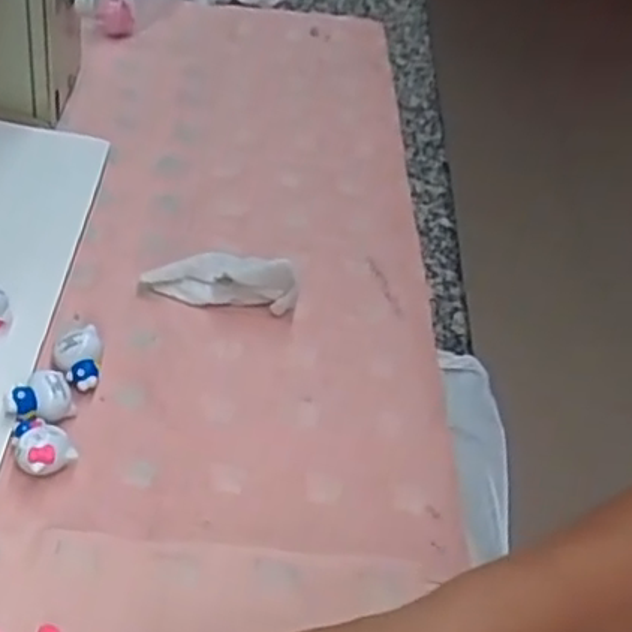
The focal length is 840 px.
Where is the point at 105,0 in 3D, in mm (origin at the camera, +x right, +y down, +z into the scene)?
(-175, -258, 686)

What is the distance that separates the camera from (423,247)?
56.2 centimetres

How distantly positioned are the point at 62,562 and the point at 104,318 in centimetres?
15.7

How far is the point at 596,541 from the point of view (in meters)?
0.357

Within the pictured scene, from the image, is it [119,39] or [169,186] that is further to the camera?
[119,39]

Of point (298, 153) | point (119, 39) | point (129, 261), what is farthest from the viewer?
point (119, 39)

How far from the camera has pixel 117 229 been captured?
519 millimetres

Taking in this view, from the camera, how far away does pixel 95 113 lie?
0.610m

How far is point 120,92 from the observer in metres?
0.639

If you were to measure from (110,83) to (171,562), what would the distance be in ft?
1.379

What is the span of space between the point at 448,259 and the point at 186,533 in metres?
0.273

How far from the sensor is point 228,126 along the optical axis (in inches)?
24.54

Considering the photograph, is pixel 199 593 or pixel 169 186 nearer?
pixel 199 593

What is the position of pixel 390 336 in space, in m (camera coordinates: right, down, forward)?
(0.040, 0.013, 0.493)

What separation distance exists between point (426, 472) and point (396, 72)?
1.398 ft

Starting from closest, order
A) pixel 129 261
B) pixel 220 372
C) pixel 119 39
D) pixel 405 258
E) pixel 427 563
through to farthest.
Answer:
pixel 427 563, pixel 220 372, pixel 129 261, pixel 405 258, pixel 119 39

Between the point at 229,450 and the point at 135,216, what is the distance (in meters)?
0.195

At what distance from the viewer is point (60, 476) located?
379 mm

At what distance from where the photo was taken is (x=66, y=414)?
0.405 meters

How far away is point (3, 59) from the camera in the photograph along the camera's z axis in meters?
0.546

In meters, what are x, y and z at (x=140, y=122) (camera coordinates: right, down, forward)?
(-0.132, -0.142, 0.615)

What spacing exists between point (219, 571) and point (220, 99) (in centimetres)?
40.4

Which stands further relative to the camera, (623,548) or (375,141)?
(375,141)
